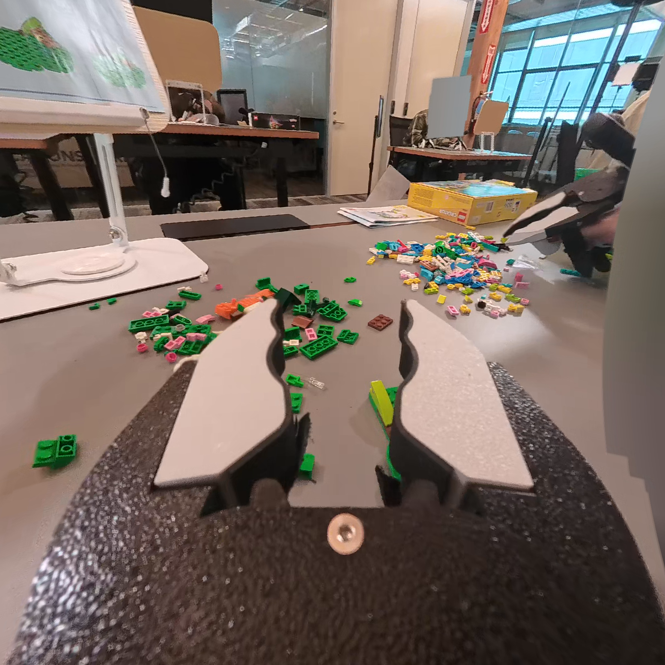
The z-distance from the camera to the loose green brick at (56, 451) is 17.4 cm.
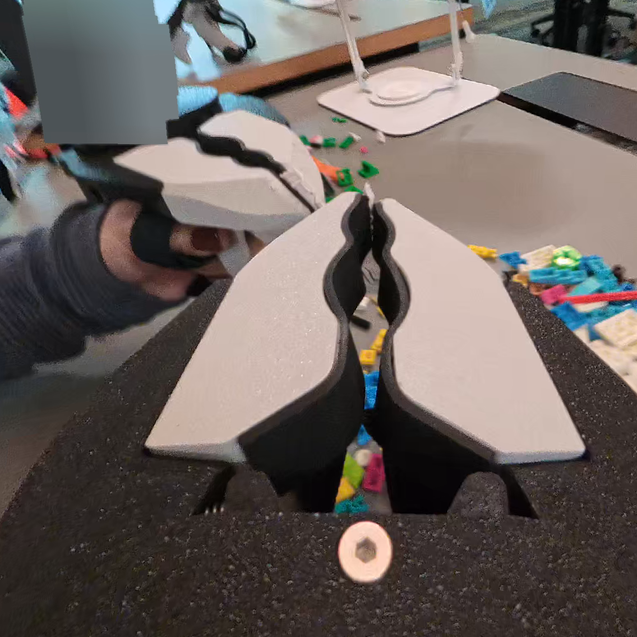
The z-distance from the camera to point (197, 111) is 20.5 cm.
